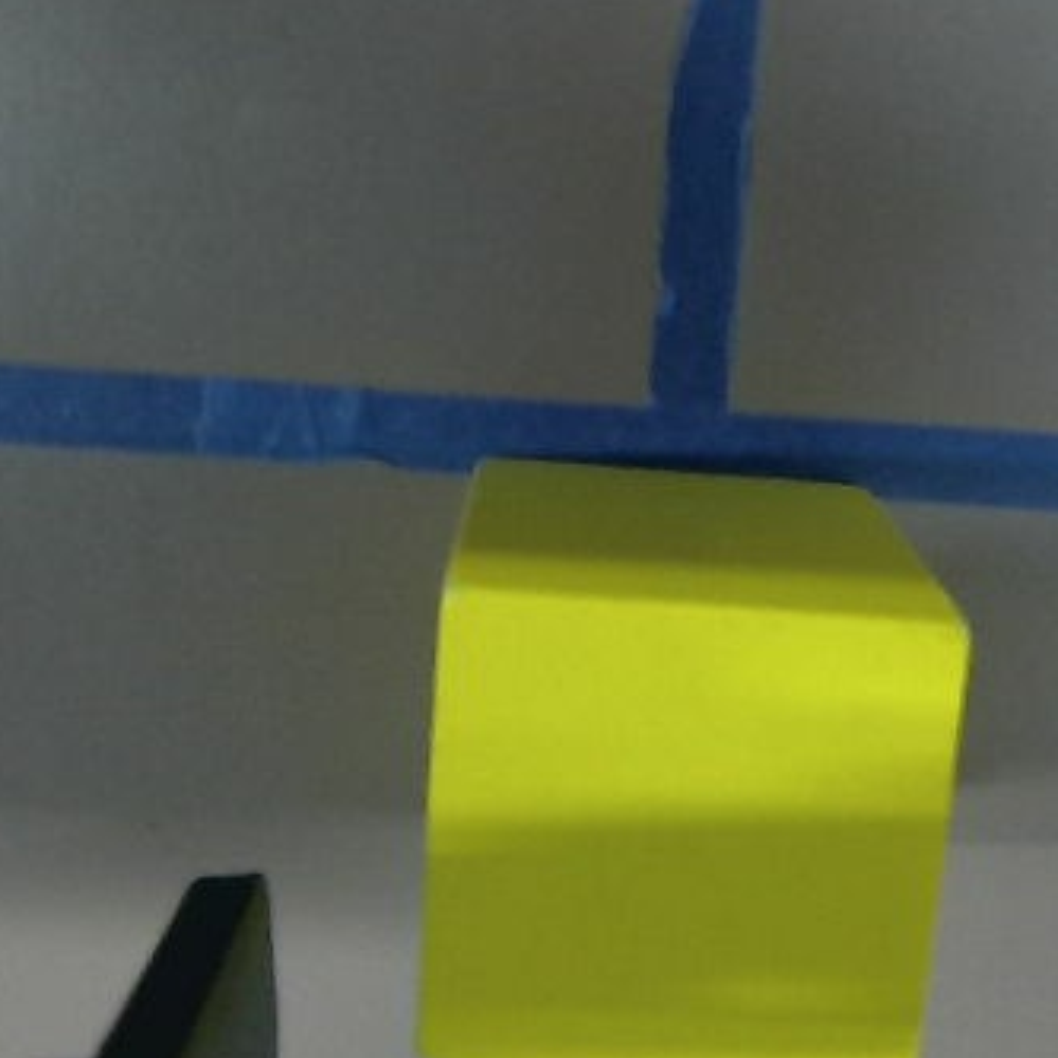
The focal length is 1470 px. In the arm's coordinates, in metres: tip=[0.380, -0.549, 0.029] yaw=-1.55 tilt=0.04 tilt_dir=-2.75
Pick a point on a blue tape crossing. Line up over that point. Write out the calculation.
Blue tape crossing: pixel (703, 424)
Where the gripper would land: (710, 899)
Gap right in the image ≈ 0.002 m
Gap up in the image ≈ 0.047 m
Image right, in the arm's axes = (cos(yaw), sin(yaw)) = (cos(-1.55), sin(-1.55)) = (0.021, -1.000)
Image up, in the arm's axes = (-sin(yaw), cos(yaw)) = (1.000, 0.021)
Move = gap right · image right + gap up · image up = 0.002 · (0.021, -1.000) + 0.047 · (1.000, 0.021) = (0.047, -0.001) m
Target = tip + move = (0.380, -0.549) + (0.047, -0.001) = (0.427, -0.550) m
Length of the move = √(0.047² + (-0.001)²) = 0.047 m
Already lined up (within 0.02 m)? 0.047 ≥ 0.02, so no
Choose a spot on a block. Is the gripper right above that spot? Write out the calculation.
Block: pixel (684, 779)
Where the gripper would land: (710, 899)
Gap right in the image ≈ -0.004 m
Gap up in the image ≈ 0.022 m
Image right, in the arm's axes = (cos(yaw), sin(yaw)) = (cos(-1.55), sin(-1.55)) = (0.021, -1.000)
Image up, in the arm's axes = (-sin(yaw), cos(yaw)) = (1.000, 0.021)
Move = gap right · image right + gap up · image up = -0.004 · (0.021, -1.000) + 0.022 · (1.000, 0.021) = (0.022, 0.004) m
Target = tip + move = (0.380, -0.549) + (0.022, 0.004) = (0.402, -0.545) m
Length of the move = √(0.022² + 0.004²) = 0.022 m
Lined up (within 0.02 m)? 0.022 ≥ 0.02, so no
